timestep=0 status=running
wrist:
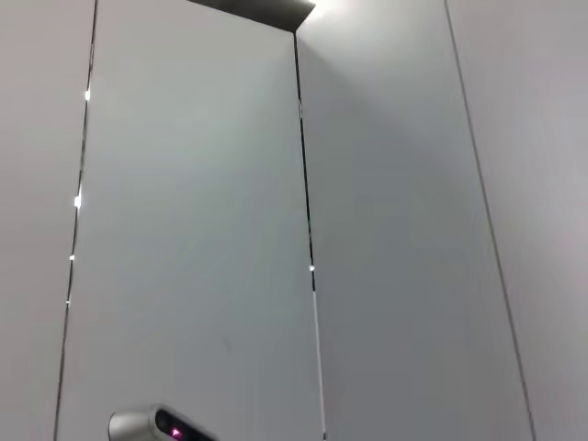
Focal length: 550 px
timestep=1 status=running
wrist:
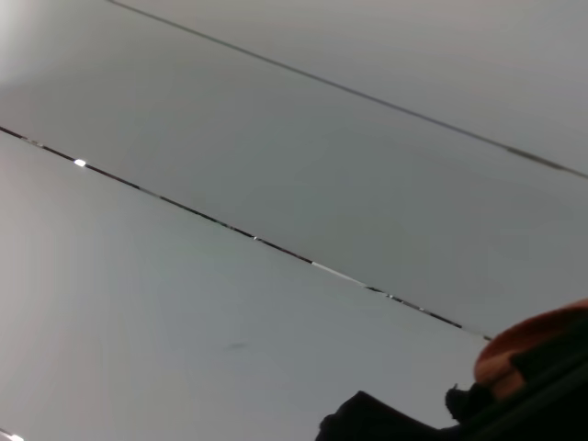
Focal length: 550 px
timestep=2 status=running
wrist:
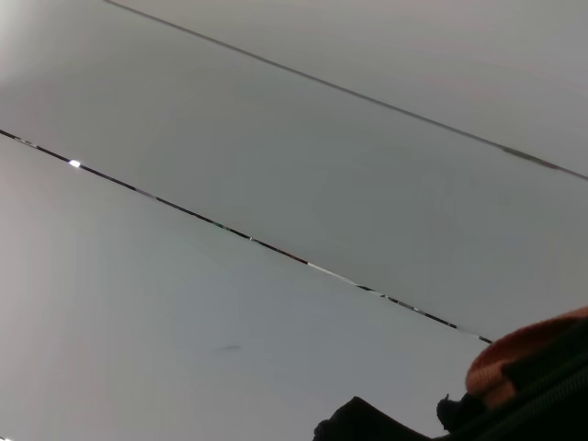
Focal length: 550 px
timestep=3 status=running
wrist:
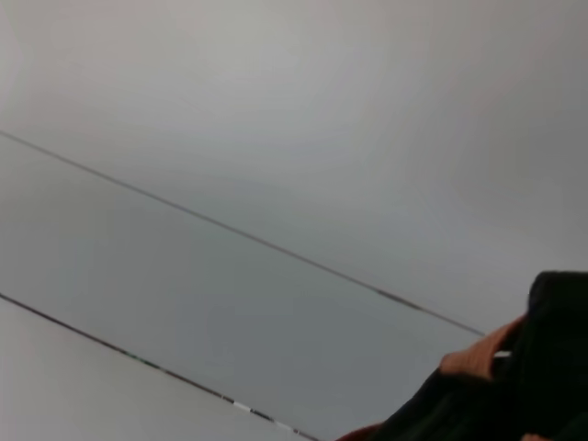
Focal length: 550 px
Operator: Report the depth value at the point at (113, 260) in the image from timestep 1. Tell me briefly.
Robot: About 88.6cm from the camera.
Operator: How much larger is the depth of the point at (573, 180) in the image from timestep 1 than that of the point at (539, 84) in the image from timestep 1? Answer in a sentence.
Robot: My estimate is 7.0cm.
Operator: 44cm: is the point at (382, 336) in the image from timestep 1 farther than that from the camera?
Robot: yes
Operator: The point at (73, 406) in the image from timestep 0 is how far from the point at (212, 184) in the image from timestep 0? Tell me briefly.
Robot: roughly 41.7cm
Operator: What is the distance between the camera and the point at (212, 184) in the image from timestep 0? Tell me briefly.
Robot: Close to 99.1cm.
